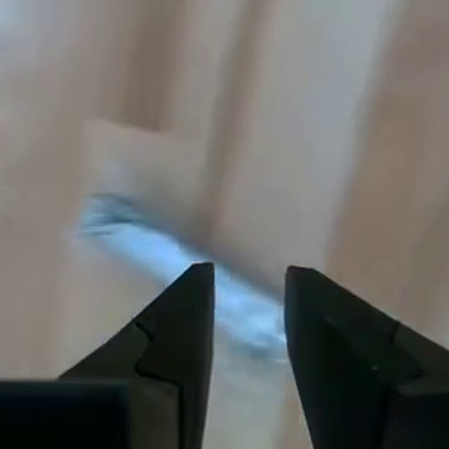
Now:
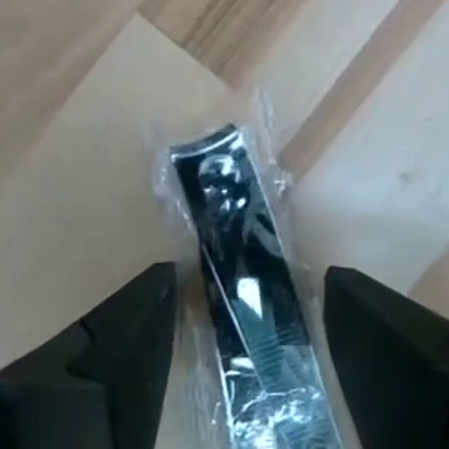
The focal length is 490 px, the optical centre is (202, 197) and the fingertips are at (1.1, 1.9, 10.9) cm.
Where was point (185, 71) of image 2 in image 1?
[137, 139]
